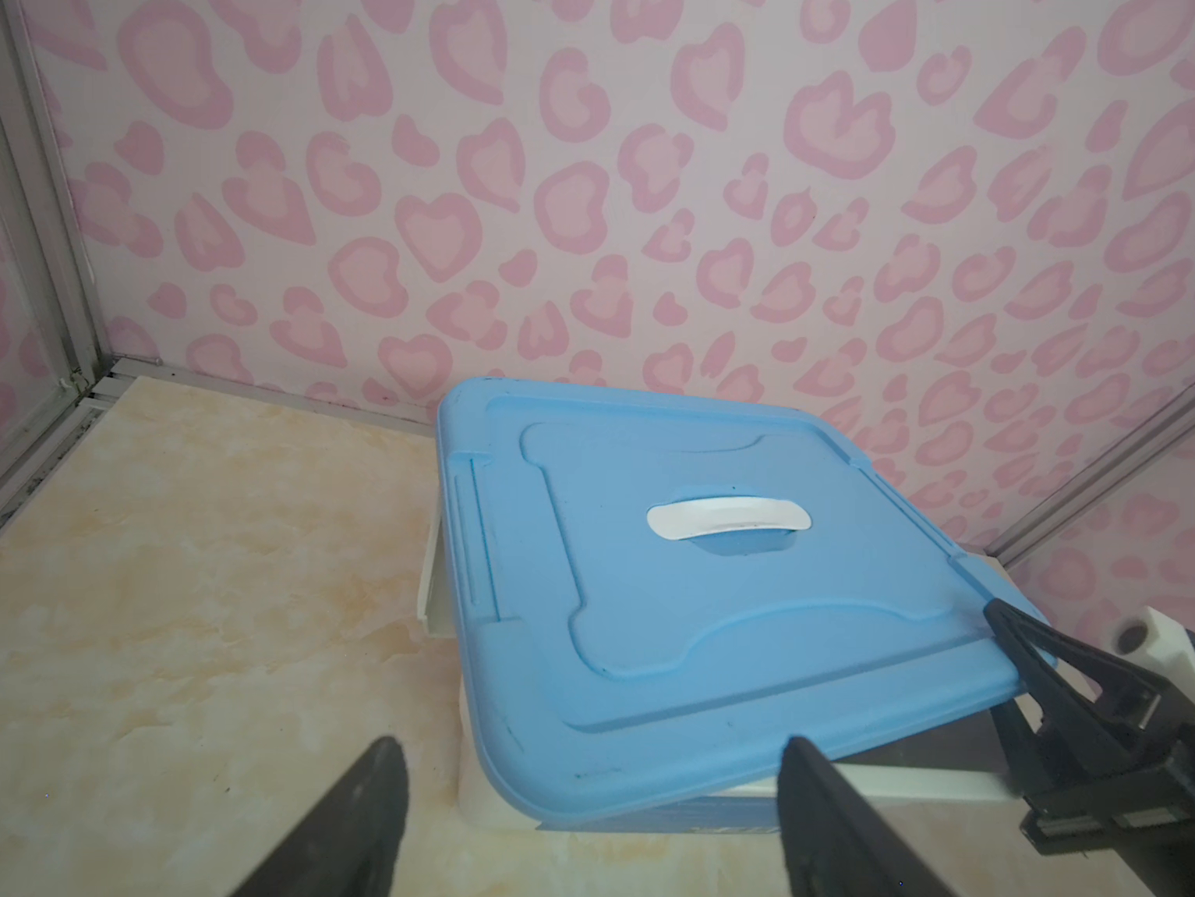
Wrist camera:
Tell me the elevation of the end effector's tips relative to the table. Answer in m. 0.296
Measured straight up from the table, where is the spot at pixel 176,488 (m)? 0.000
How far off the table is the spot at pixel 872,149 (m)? 0.361
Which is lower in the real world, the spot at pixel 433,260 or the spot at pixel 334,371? spot at pixel 334,371
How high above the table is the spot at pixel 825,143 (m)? 0.352
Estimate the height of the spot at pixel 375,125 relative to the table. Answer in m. 0.248
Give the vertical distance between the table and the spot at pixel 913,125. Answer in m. 0.386
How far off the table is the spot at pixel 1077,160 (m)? 0.414
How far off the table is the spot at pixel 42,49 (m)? 0.222
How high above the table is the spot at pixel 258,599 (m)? 0.000
